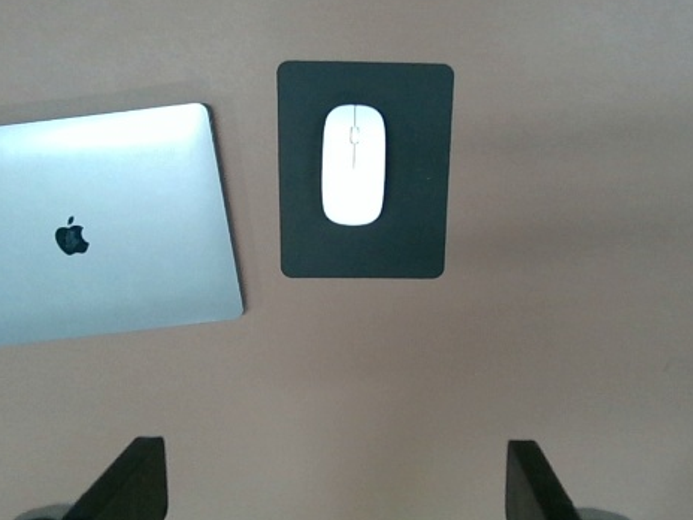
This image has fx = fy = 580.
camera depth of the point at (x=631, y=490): 66.9 cm
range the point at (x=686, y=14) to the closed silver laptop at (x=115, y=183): 56.0 cm
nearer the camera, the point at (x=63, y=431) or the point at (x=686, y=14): the point at (x=686, y=14)
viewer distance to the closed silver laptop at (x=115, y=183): 55.4 cm
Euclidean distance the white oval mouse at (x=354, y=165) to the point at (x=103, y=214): 24.5 cm
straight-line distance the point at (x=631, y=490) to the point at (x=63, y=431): 64.7 cm
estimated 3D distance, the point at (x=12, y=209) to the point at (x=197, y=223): 17.4 cm
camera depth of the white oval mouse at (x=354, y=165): 54.1 cm
